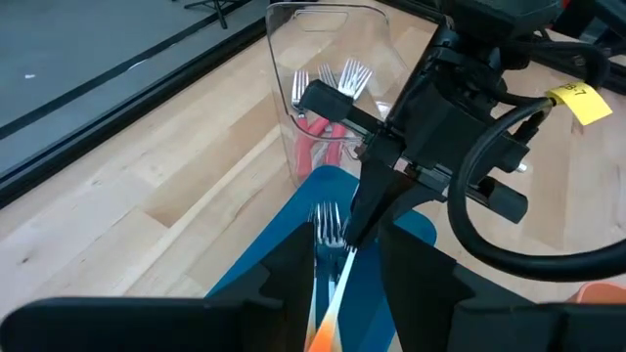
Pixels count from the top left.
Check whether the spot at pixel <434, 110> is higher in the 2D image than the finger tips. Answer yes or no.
yes

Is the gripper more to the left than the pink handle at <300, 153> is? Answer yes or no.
no

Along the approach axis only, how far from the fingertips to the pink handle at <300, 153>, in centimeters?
~28.0 centimeters

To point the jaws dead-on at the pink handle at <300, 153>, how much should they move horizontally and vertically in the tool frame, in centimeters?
left: 3.0 centimeters, down: 4.8 centimeters

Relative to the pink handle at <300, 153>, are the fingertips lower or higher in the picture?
lower

